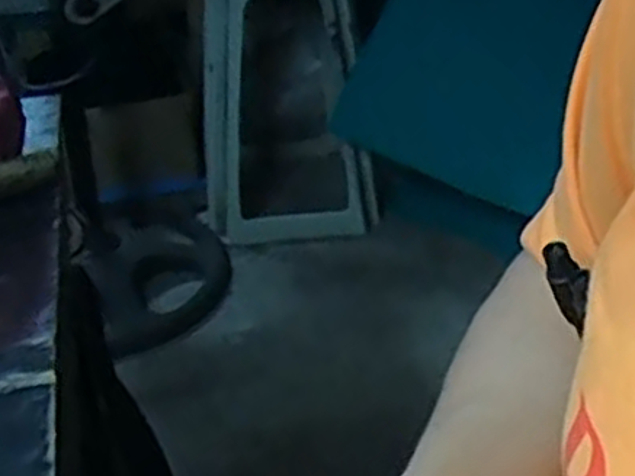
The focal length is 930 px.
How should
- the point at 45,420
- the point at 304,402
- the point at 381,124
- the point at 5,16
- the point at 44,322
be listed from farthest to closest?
the point at 5,16, the point at 381,124, the point at 304,402, the point at 44,322, the point at 45,420

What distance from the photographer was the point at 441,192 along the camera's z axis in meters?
1.836

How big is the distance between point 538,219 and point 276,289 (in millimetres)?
1289

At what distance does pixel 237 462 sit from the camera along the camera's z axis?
137.5cm

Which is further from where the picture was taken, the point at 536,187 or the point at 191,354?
the point at 536,187

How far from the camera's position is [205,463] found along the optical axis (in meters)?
1.367

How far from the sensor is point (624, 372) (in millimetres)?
226

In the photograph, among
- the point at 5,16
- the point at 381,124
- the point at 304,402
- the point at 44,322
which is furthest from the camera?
the point at 5,16

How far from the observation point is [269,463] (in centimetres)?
137.2

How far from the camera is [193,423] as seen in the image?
1.435 metres

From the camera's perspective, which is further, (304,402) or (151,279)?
(151,279)

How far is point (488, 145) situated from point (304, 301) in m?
0.444

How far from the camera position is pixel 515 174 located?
1736 millimetres

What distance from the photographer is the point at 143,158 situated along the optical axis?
1863 mm

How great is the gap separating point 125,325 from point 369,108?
0.566 meters

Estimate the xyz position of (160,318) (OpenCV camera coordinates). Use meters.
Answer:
(-0.270, 0.138, 1.613)

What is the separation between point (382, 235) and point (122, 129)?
0.540 metres

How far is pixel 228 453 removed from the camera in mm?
1391

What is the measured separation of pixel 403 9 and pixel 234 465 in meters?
0.819

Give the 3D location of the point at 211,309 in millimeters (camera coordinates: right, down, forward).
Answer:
(-187, 126, 1647)

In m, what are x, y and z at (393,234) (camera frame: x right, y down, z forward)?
(0.145, -0.007, 1.795)

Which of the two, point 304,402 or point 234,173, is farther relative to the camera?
point 234,173

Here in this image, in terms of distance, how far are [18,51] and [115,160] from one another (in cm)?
39.4
